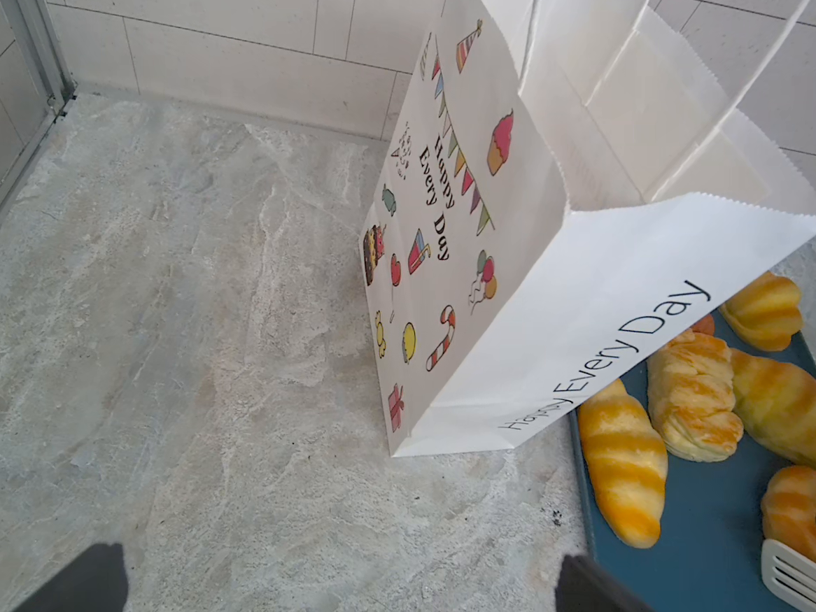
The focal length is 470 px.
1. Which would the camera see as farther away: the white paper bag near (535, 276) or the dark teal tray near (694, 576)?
The dark teal tray
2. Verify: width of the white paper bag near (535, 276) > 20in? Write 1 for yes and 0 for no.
0
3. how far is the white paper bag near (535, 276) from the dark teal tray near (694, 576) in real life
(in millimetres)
Around 341mm
